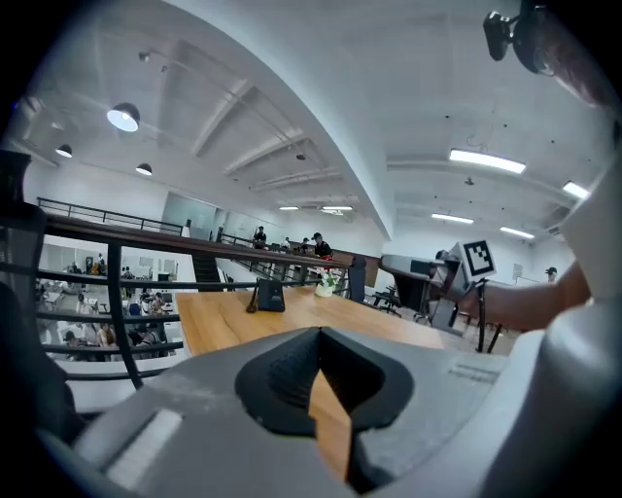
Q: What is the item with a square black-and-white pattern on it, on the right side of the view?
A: A printed visual marker
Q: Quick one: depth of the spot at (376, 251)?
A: 5.54 m.
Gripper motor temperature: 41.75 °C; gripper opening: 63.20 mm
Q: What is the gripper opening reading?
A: The gripper opening reads 63.20 mm.
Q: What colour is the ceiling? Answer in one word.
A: White
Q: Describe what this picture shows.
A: A gripper is held near a wooden table on an upper level with black railings, overlooking a large white room where people are working below.
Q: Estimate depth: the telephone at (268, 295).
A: 0.67 m.
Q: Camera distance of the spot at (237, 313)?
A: 0.52 m.
